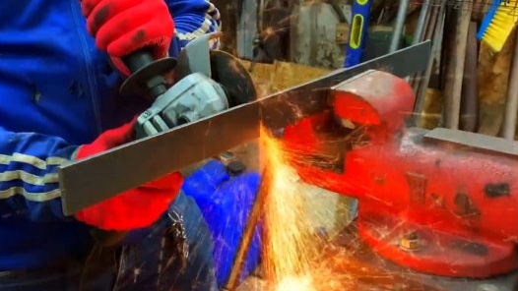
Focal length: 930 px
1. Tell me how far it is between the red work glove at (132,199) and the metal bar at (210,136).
Approximately 122 mm.
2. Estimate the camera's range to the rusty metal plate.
The depth is 1224 mm.
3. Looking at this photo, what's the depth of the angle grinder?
It's about 1120 mm away.
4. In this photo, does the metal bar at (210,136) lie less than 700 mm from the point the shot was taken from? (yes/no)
no
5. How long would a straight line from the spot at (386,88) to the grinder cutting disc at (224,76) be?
227 mm
